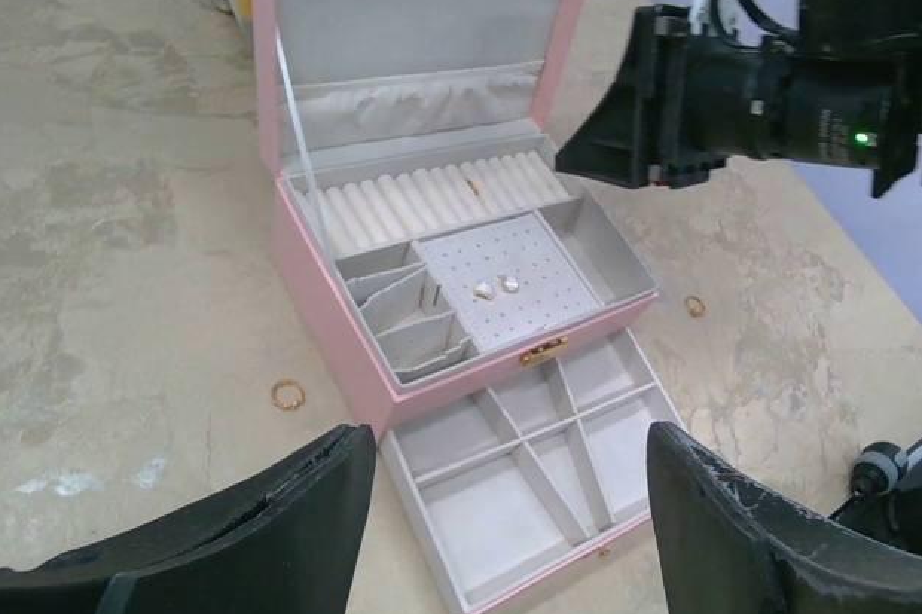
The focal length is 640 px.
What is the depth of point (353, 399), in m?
0.414
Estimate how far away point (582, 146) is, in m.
0.412
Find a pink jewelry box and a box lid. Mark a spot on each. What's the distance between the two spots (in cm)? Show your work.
Pink jewelry box: at (469, 280), depth ≈ 43.2 cm
Box lid: at (424, 52), depth ≈ 43.3 cm
Difference across the image ≈ 15.8 cm
Depth difference = 43.3 - 43.2 = 0.1 cm
Straight-line distance = √(difference across the image² + depth difference²) = √(15.8² + 0.1²) = 15.8 cm
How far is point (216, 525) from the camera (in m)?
0.083
